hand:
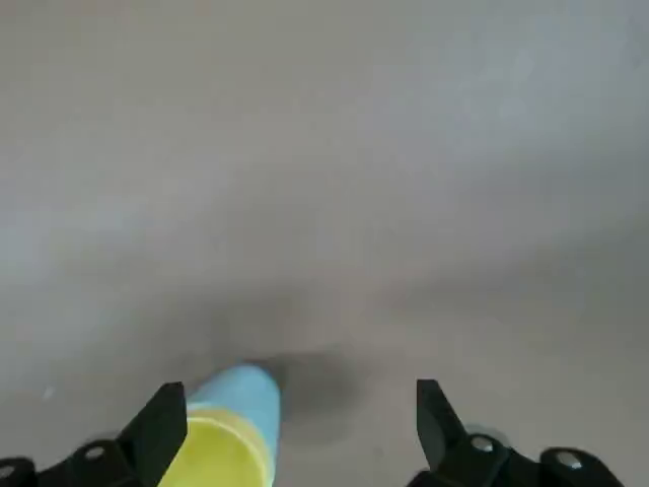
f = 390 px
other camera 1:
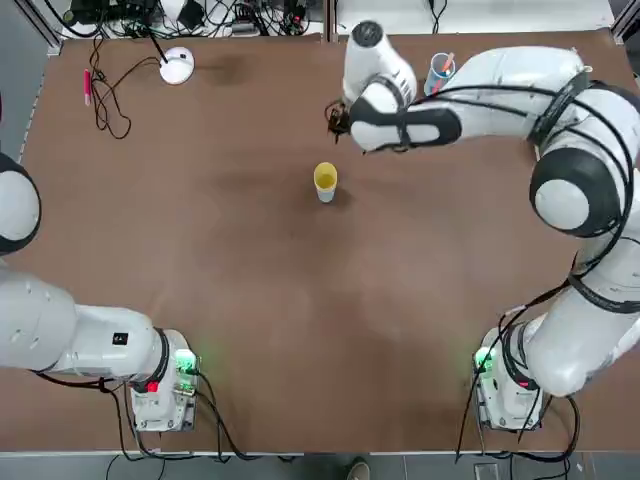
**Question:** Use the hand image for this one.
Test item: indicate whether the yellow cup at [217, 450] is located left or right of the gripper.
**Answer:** left

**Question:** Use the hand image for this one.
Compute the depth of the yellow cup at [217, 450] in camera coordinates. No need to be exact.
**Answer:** 215 mm

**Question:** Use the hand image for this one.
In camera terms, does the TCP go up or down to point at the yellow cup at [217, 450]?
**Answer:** down

